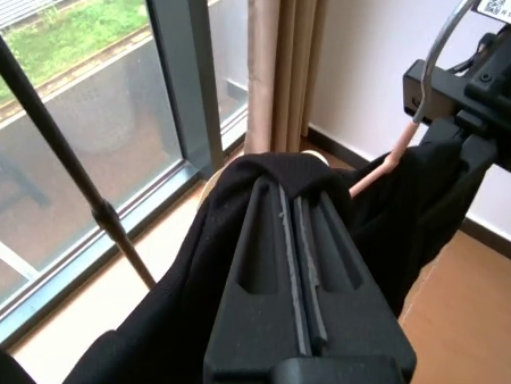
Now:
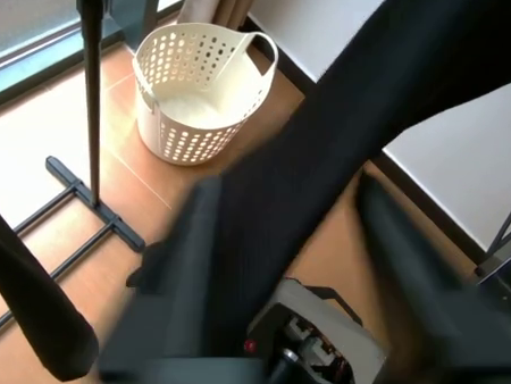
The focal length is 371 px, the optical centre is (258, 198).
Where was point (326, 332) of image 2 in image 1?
out of view
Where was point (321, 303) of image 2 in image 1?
out of view
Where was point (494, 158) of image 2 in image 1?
out of view
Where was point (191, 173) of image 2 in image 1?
hidden
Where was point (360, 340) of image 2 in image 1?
out of view
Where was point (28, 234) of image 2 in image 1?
hidden
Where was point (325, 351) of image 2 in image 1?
out of view
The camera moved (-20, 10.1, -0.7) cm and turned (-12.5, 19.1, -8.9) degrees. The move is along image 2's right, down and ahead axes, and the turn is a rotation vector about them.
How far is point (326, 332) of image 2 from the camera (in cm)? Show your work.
Same point in image 1: out of view, so can't triangulate
Estimated depth ≈ 104.3 cm
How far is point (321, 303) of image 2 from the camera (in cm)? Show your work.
Same point in image 1: out of view, so can't triangulate
Estimated depth ≈ 107.1 cm
